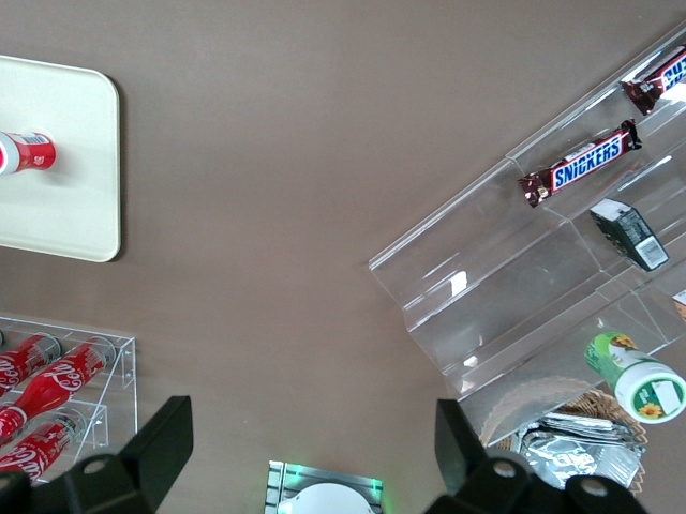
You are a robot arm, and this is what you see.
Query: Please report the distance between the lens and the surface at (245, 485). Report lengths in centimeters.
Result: Around 74.2 cm.
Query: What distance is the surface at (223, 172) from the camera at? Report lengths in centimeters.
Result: Roughly 57.4 cm.
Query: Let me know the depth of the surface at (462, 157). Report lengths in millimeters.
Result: Close to 547 mm.
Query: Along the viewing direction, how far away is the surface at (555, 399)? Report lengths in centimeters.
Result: Depth: 54.0 cm.
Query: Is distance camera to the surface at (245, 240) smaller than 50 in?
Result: Yes
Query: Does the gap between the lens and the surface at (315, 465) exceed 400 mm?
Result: Yes
